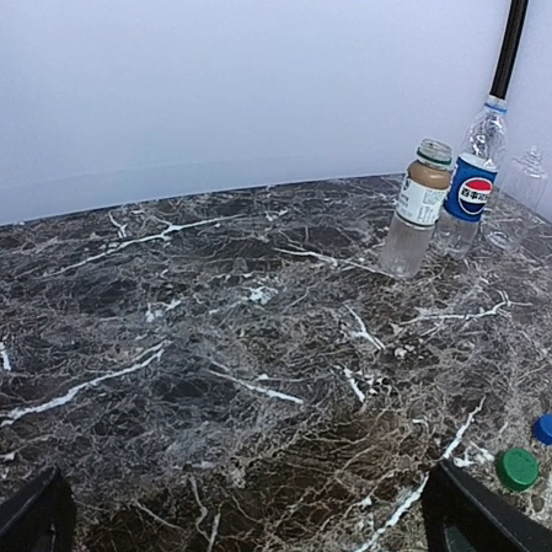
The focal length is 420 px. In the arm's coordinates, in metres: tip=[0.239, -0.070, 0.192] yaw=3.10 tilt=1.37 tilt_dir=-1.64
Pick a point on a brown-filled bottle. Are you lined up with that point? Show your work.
Brown-filled bottle: pixel (422, 208)
Spot straight below the gripper: below the image
Error right in the image ~ 0.211 m
Error up in the image ~ 0.355 m
Image right, in the arm's axes = (cos(yaw), sin(yaw)) = (cos(3.10), sin(3.10)) = (-0.999, 0.042)
Image up, in the arm's axes = (-sin(yaw), cos(yaw)) = (-0.042, -0.999)
Move = error right * image right + error up * image up = 0.211 * (-0.999, 0.042) + 0.355 * (-0.042, -0.999) = (-0.226, -0.346) m
New position = tip + move = (0.239, -0.070) + (-0.226, -0.346) = (0.013, -0.416) m
Length of the move = sqrt((-0.226)**2 + (-0.346)**2) = 0.413 m
Lined up (within 0.02 m)? 0.413 >= 0.02, so no
